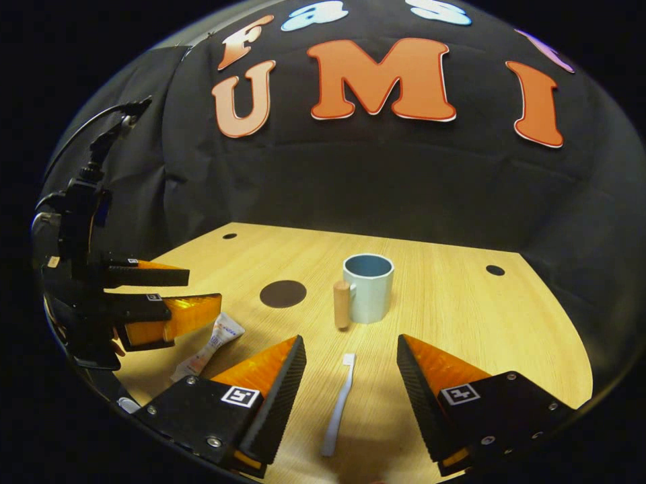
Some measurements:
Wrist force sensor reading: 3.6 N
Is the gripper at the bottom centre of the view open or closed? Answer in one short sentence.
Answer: The gripper is open.
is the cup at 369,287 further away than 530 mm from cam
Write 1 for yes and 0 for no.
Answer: 0
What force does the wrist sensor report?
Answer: 3.6 N
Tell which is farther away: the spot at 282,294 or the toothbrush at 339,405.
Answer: The spot at 282,294, by depth.
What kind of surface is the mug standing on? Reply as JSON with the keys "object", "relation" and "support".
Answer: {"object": "mug", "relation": "on", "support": "table"}
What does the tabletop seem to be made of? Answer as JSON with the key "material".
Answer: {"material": "wood"}
